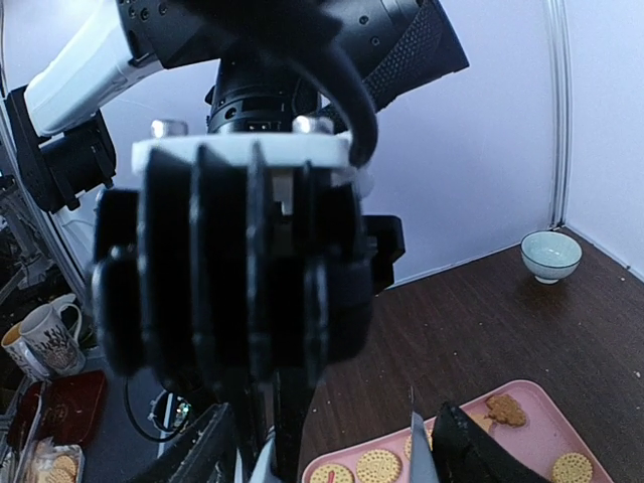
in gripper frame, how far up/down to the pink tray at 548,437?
The up/down offset of the pink tray at 548,437 from the tool axis, in the tool frame, is 235 mm down.
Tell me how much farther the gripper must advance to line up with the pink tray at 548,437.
Projected onto the approach axis, the distance from the fingertips to the pink tray at 548,437 comes to 110 mm.
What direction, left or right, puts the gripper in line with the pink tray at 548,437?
Aligning the TCP with the pink tray at 548,437 requires a shift to the right.
